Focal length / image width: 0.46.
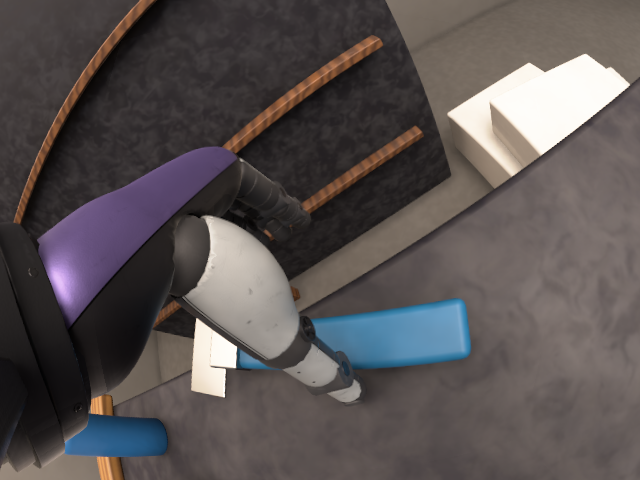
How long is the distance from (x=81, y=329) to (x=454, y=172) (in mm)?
1276

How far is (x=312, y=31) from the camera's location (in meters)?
0.543

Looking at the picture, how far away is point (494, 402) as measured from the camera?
0.178m

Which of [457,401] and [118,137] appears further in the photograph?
[118,137]

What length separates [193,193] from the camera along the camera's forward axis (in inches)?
5.25

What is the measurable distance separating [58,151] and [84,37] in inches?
11.95

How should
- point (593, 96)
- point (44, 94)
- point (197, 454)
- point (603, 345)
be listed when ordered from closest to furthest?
1. point (603, 345)
2. point (197, 454)
3. point (44, 94)
4. point (593, 96)

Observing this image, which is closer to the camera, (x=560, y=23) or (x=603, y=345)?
(x=603, y=345)

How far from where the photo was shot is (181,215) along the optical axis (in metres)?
0.120

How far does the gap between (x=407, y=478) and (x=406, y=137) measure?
87.2 centimetres

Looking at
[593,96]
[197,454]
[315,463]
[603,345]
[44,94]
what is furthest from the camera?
[593,96]

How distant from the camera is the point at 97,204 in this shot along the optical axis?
9.0 cm

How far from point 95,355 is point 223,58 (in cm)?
64.8

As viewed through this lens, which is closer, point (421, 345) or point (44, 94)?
point (421, 345)

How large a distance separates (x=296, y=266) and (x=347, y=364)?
3.508 ft

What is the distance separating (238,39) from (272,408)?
662mm

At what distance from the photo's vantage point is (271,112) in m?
0.645

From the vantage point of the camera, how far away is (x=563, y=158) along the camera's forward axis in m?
0.211

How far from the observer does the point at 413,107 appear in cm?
79.6

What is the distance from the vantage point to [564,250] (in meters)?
0.189

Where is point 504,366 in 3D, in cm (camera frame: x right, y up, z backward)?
(14.6, -10.0, -18.5)

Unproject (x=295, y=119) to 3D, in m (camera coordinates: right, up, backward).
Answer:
(-0.064, 0.314, -0.721)

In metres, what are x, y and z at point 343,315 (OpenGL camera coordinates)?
(0.021, -0.068, -0.257)
